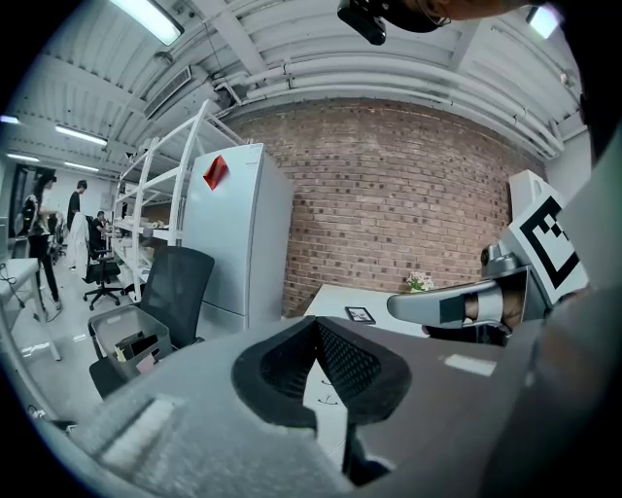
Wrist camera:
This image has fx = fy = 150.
The 3D distance between the spot at pixel x=443, y=272 and the spot at pixel x=343, y=285 comes to 82.7 cm.
The spot at pixel x=443, y=272 appears at a camera distance of 93.3 cm.
From the lens, the spot at pixel x=343, y=285 is about 111.5 cm away.
The spot at pixel x=248, y=306 appears at a camera distance of 67.9 cm.
From the viewpoint of this photo, the spot at pixel x=303, y=149 is 116.3 cm away.
The spot at pixel x=424, y=153 is at a depth of 93.4 cm.
